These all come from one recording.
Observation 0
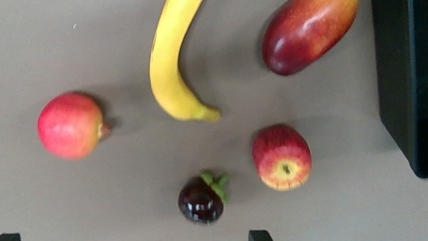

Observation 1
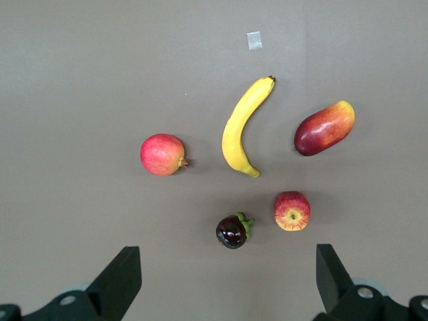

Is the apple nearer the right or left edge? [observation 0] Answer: right
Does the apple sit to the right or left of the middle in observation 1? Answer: right
